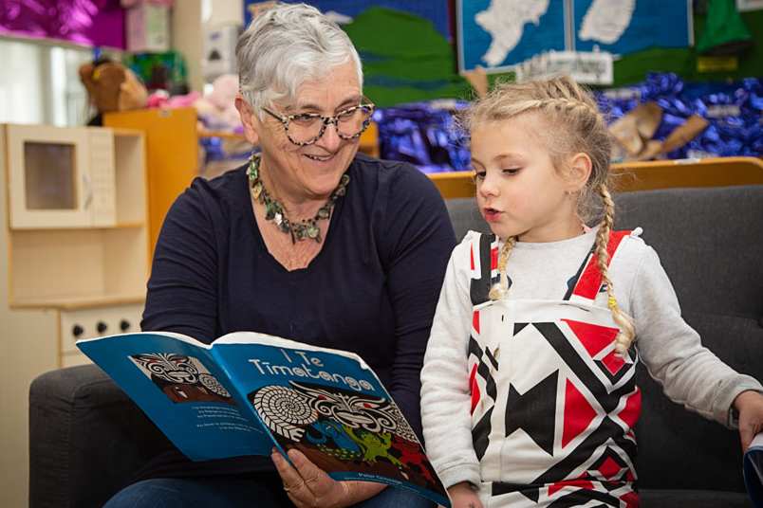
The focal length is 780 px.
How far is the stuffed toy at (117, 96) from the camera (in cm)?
341.6
